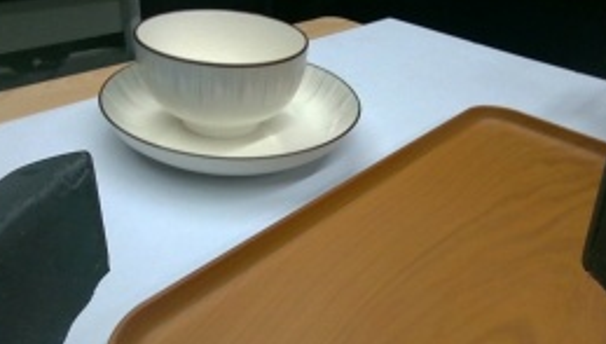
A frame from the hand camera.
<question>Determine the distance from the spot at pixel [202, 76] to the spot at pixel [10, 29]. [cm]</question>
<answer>159.4</answer>
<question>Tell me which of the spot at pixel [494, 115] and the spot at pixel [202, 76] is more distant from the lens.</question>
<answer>spot at pixel [494, 115]</answer>
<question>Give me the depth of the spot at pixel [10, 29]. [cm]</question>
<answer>159.6</answer>
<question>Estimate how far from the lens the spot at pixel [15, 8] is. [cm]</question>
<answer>158.1</answer>
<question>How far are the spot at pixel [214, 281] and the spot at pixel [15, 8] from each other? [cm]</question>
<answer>167.5</answer>
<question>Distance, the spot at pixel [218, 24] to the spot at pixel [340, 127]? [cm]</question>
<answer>12.4</answer>
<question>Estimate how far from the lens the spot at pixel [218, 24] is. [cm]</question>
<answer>38.9</answer>
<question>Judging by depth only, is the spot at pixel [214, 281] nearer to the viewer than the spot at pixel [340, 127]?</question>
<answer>yes</answer>
